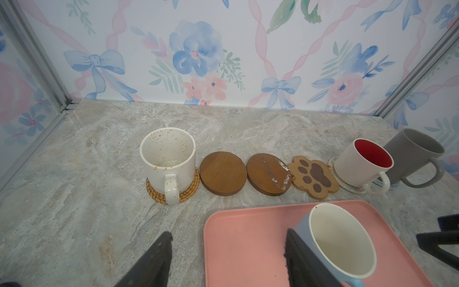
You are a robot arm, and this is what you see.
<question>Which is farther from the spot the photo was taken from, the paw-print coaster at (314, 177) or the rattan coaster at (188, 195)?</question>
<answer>paw-print coaster</answer>
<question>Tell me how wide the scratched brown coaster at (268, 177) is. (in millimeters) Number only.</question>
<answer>107</answer>
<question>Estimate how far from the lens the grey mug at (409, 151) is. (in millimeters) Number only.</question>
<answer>368</answer>
